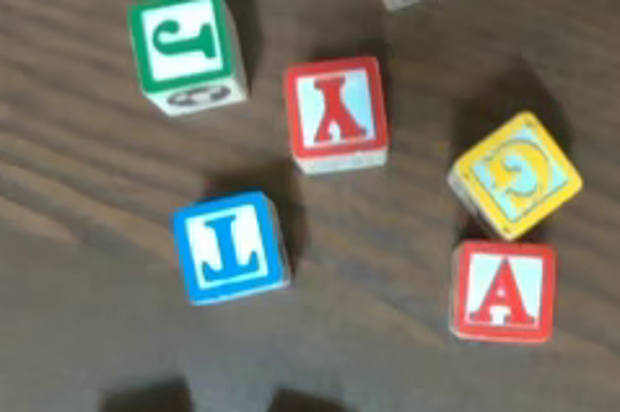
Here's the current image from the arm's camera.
> Suppose this photo were printed on window glass so it reads correctly from indoors. Seen from indoors, is the red-lettered cube seen at (335, 91) to the left or right of the yellow-topped cube seen at (514, 180)?
(a) right (b) left
(b) left
> Is it true or false that the red-lettered cube seen at (335, 91) lies on the side of the yellow-topped cube seen at (514, 180) opposite the right?
(a) true (b) false
(a) true
> If each object's y is its pixel distance from the top edge of the image, which is farther from zero, the red-lettered cube seen at (335, 91) or the yellow-topped cube seen at (514, 180)?
(a) the yellow-topped cube (b) the red-lettered cube
(a) the yellow-topped cube
